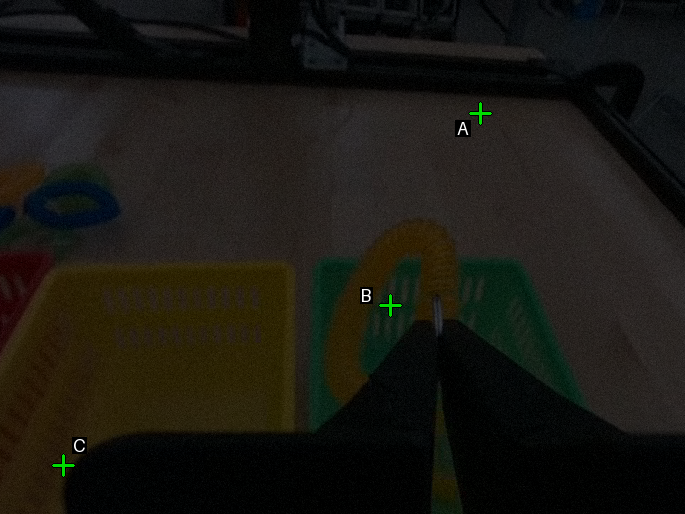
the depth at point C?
21.0 cm
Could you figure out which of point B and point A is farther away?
point A
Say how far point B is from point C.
16.3 cm
